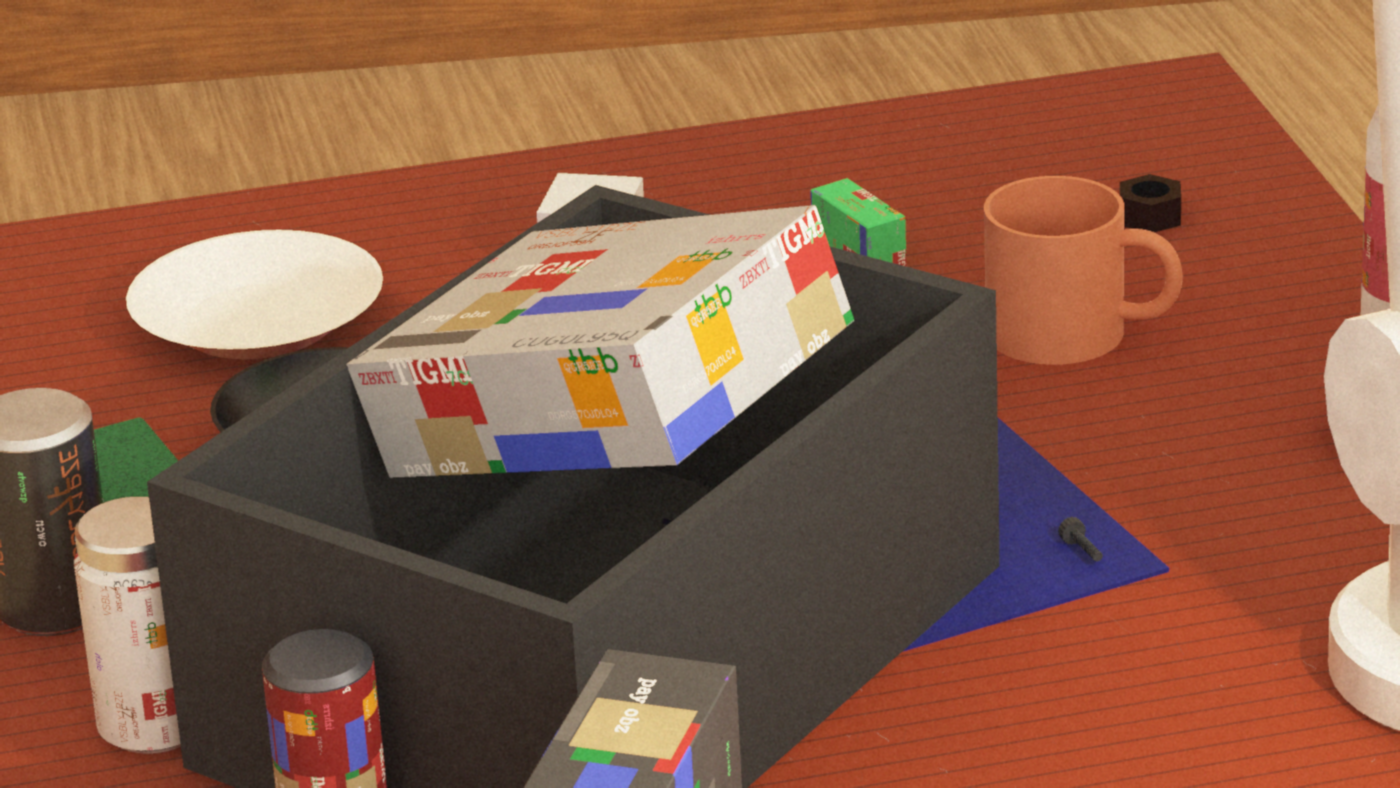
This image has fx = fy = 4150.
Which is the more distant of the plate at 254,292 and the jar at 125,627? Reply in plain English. It would be the plate.
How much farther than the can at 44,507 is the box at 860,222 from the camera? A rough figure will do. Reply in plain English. 1 foot behind.
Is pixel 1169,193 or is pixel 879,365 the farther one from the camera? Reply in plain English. Pixel 1169,193 is further.
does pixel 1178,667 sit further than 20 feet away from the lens No.
